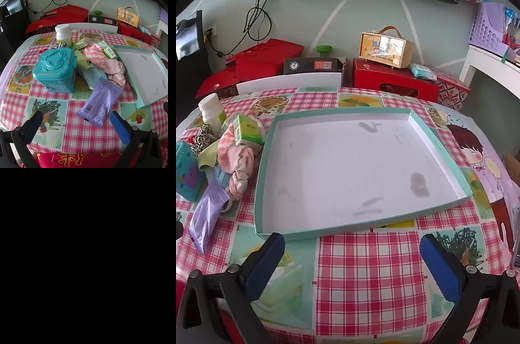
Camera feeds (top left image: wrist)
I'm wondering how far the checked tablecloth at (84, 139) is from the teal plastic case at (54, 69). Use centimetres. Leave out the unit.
14.8
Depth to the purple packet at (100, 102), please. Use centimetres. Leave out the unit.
16.4
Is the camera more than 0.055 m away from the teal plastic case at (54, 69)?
yes
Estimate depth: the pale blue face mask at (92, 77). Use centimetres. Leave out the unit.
20.0
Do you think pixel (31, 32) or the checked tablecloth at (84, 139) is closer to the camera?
checked tablecloth at (84, 139)
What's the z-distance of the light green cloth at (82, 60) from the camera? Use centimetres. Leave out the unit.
21.5
